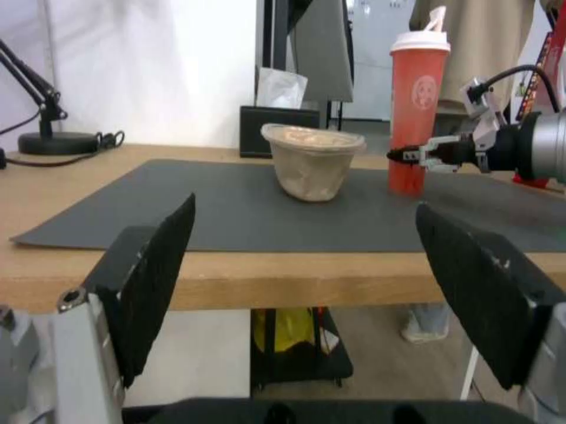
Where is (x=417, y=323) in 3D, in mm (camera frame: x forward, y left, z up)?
(1490, -709, -438)

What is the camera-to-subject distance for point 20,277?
210mm

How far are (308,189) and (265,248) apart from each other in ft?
0.43

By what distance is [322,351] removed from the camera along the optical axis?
122.5 cm

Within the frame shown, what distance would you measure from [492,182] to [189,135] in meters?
0.77

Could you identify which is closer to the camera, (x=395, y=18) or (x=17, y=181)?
(x=17, y=181)

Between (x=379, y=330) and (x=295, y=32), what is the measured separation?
150.7 cm

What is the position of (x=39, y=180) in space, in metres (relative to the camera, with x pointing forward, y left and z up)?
(0.418, 0.361, 0.035)

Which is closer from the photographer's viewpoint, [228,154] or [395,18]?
[228,154]

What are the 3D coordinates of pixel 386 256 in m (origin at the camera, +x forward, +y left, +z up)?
(0.279, -0.102, -0.033)

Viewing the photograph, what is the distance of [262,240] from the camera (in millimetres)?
290

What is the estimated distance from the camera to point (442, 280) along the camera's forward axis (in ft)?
0.37

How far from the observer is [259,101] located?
0.73m

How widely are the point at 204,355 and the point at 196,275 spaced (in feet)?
2.72

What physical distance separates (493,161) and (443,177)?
0.25 meters

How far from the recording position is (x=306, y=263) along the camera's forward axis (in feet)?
0.85

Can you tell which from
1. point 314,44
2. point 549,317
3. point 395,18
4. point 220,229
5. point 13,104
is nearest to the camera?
point 549,317

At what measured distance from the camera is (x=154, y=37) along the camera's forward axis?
2.540 feet

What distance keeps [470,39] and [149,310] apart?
1325 mm

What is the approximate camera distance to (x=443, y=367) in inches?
52.51

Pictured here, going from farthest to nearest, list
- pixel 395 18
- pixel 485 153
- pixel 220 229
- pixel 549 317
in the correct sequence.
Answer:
pixel 395 18
pixel 485 153
pixel 220 229
pixel 549 317

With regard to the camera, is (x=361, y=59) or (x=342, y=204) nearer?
(x=342, y=204)

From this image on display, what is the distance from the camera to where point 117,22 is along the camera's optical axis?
0.76m
